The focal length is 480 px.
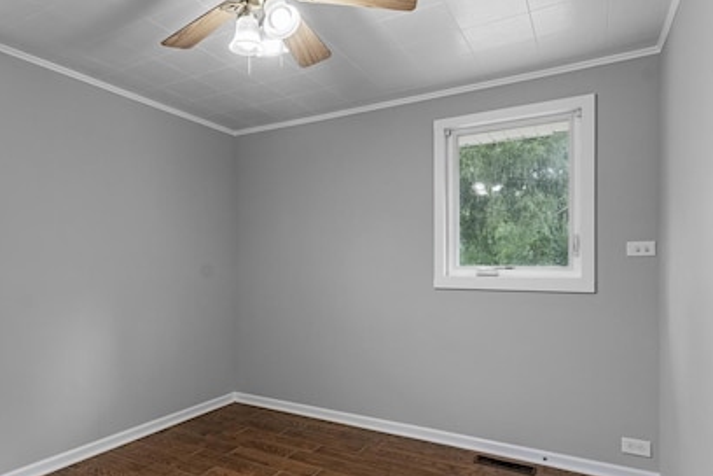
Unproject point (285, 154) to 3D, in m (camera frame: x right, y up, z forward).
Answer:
(-0.64, 0.71, 4.14)

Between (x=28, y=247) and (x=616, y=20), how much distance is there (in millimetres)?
3425

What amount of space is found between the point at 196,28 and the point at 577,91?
234 centimetres

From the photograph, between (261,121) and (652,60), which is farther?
(261,121)

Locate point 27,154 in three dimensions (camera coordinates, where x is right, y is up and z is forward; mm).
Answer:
(-1955, 494, 2616)

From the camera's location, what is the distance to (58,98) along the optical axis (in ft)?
9.25

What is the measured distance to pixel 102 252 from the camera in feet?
9.97

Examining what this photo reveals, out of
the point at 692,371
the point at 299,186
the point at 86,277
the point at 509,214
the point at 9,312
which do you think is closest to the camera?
the point at 692,371

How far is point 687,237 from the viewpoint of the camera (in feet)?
7.14

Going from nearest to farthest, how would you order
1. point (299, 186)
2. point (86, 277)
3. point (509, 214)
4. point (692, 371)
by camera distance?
point (692, 371), point (86, 277), point (509, 214), point (299, 186)

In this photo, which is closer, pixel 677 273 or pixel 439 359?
pixel 677 273

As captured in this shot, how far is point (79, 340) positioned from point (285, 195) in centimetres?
202

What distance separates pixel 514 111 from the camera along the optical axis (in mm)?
3363

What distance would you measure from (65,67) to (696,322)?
11.5 ft

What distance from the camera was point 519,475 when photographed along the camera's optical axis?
294cm

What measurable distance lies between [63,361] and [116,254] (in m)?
0.79

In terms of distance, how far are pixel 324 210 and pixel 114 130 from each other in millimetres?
1693

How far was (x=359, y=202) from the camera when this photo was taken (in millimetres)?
3828

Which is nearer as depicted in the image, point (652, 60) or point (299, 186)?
point (652, 60)

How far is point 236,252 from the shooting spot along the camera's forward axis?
14.2ft

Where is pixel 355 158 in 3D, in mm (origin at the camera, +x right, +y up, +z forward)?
(-35, 616, 3854)

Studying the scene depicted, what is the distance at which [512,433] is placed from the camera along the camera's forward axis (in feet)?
10.6

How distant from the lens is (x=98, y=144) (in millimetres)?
3060
